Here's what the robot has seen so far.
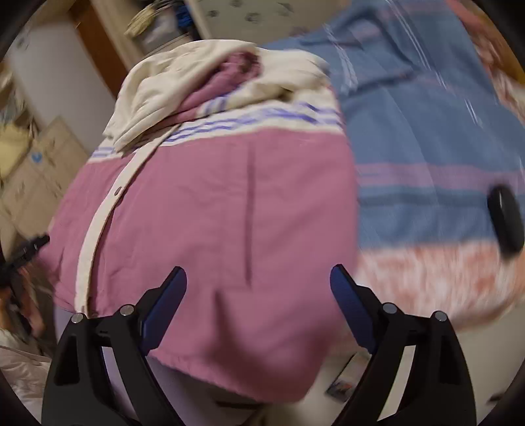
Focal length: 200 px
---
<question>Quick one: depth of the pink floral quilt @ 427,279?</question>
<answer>11.2 cm</answer>
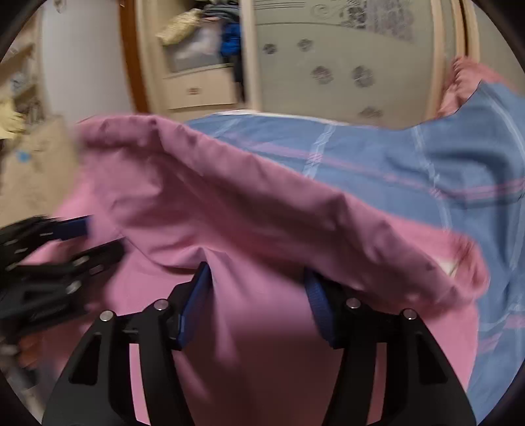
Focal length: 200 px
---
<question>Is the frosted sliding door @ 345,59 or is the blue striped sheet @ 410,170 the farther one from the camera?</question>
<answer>the frosted sliding door</answer>
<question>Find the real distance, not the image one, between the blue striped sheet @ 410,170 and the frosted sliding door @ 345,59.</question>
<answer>52.6 cm</answer>
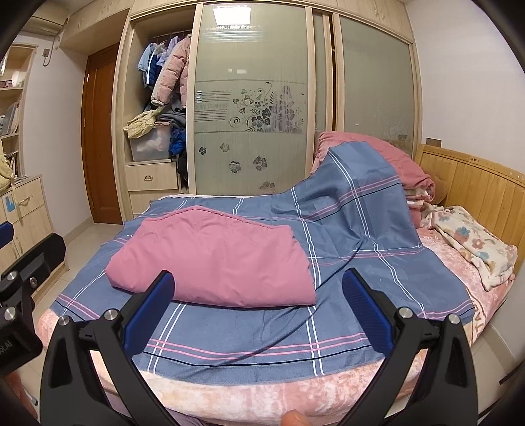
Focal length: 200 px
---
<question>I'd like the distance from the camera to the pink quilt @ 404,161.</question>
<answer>85.1 cm</answer>
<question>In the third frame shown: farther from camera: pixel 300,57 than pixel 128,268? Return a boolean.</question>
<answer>true</answer>
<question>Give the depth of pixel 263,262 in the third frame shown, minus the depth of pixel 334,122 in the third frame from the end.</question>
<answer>28.7 cm</answer>
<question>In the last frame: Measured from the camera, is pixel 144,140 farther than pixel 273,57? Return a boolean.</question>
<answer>true</answer>
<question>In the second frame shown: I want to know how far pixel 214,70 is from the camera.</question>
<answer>79.4 cm</answer>
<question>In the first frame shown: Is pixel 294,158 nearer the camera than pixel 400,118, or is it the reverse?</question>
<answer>pixel 294,158</answer>
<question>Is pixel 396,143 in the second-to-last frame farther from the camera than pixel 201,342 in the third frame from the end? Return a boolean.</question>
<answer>true</answer>
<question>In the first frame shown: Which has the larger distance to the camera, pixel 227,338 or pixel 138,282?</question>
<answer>pixel 138,282</answer>
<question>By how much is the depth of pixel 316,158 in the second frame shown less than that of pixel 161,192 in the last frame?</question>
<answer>93.2 cm</answer>
